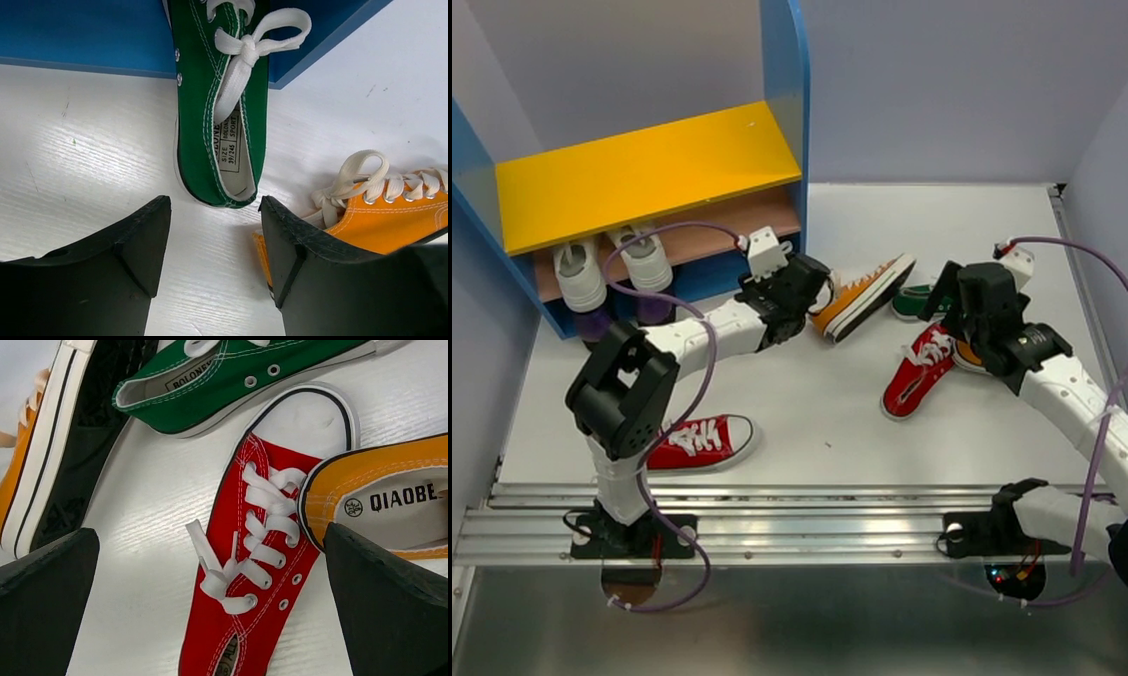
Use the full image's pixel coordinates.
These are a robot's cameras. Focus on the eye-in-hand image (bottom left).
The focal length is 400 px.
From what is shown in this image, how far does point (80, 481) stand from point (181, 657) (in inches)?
5.98

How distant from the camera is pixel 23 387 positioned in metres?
0.363

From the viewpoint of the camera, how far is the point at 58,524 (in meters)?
0.311

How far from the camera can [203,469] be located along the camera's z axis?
0.317 metres

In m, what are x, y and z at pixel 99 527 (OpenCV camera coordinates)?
(-0.108, 0.017, 0.344)

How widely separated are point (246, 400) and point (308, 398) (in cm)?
5.7

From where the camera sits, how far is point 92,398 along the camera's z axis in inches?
10.49

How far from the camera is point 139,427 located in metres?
0.331

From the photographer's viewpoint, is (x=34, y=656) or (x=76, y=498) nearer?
(x=34, y=656)

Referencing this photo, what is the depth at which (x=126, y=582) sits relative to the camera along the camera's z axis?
338mm

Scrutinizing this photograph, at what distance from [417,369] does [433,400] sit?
0.025 metres

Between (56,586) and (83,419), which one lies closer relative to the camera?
(56,586)

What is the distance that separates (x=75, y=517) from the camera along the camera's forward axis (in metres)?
0.328

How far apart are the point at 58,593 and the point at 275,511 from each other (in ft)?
0.514

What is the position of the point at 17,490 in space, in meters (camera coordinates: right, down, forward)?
(-0.148, -0.013, 0.282)

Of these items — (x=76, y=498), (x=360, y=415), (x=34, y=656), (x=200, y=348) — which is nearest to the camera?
(x=34, y=656)

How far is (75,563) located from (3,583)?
0.120 feet

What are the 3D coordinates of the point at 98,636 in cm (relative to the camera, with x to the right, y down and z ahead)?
(-10.8, 11.0, 34.6)

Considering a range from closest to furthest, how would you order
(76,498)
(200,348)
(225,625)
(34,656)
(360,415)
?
(34,656)
(200,348)
(225,625)
(360,415)
(76,498)

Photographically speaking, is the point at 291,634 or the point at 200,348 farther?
the point at 291,634

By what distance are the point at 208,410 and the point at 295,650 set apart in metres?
0.189

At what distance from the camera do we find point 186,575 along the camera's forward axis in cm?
32.3

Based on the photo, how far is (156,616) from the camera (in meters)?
0.331
